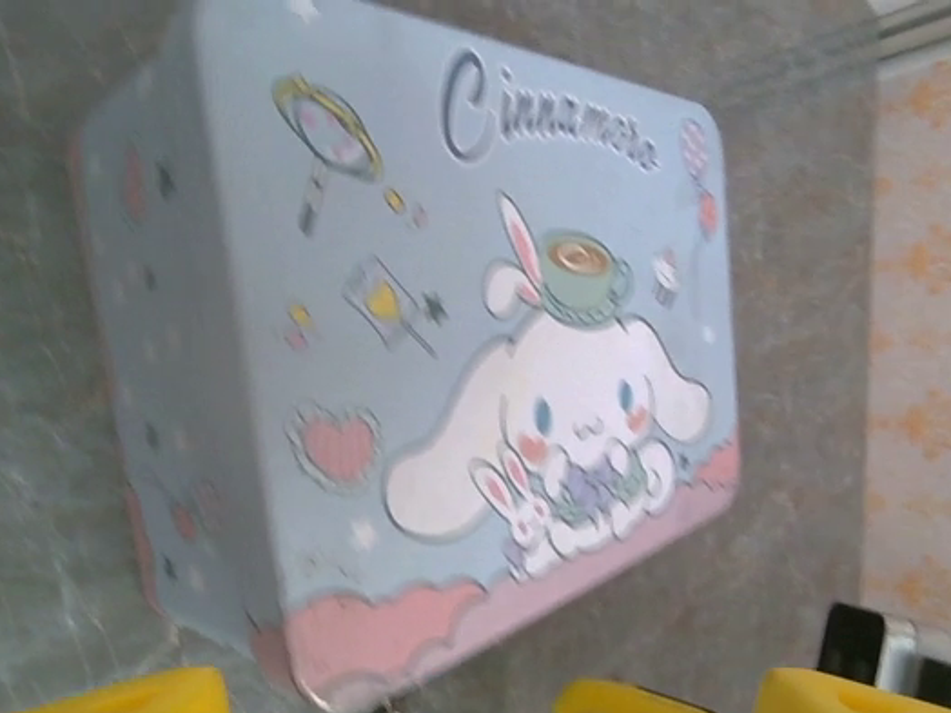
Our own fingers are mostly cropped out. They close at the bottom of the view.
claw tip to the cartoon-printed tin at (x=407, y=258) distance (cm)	8
